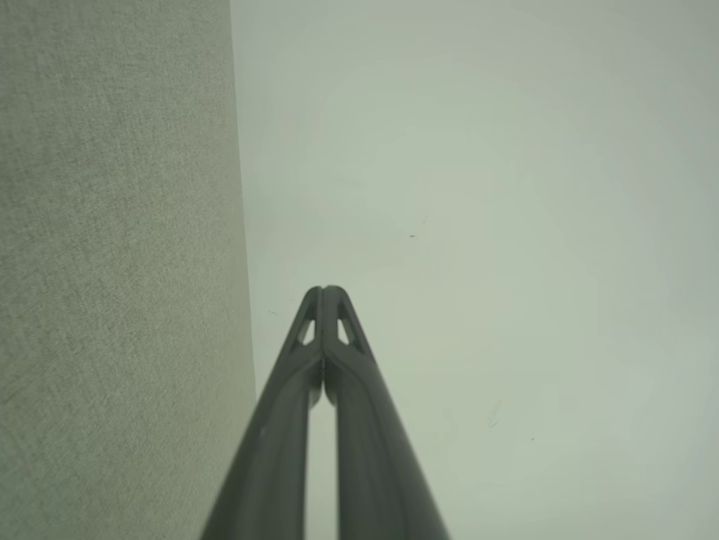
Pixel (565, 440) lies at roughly 33 in from the camera.
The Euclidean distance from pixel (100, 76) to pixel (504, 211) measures 22 in.
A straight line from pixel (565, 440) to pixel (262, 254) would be 30 in long.
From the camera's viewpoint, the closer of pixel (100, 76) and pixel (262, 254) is pixel (100, 76).
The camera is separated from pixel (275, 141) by 21 in.
